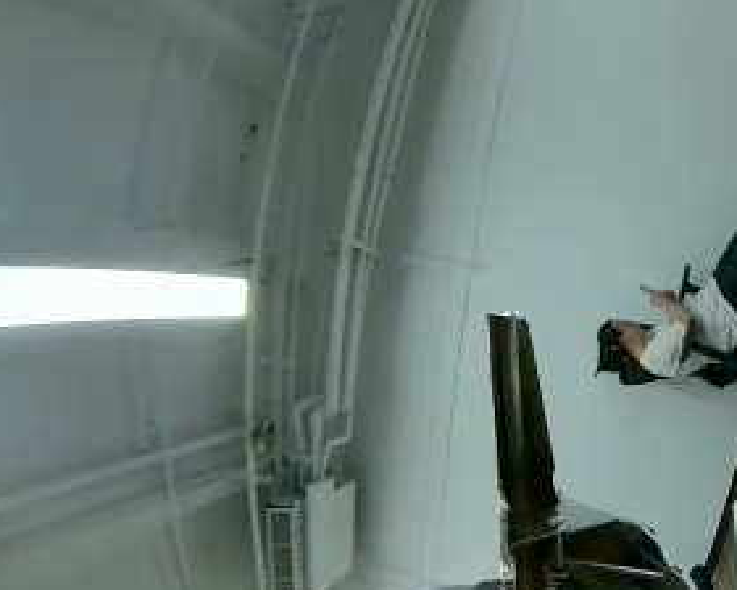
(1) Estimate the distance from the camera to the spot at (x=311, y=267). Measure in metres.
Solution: 3.22 m.
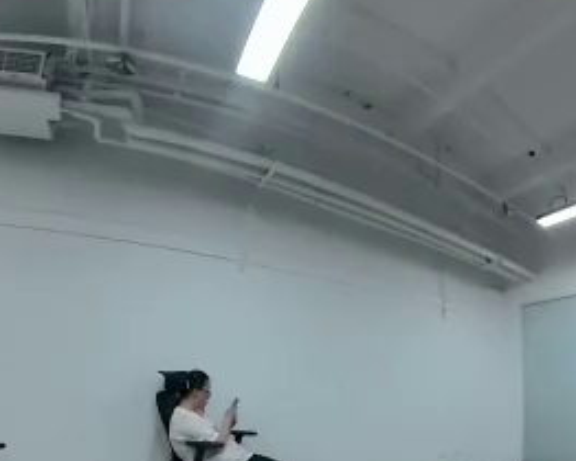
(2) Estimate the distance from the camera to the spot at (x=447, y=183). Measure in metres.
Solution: 3.56 m.
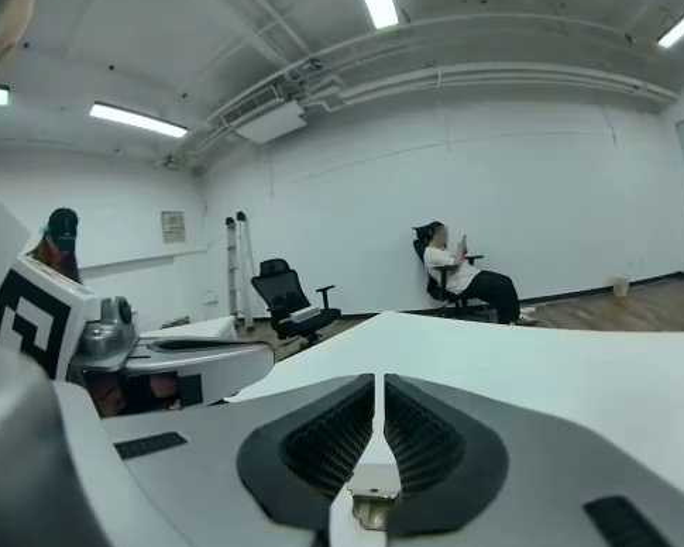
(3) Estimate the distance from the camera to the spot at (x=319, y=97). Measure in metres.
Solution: 2.04 m.
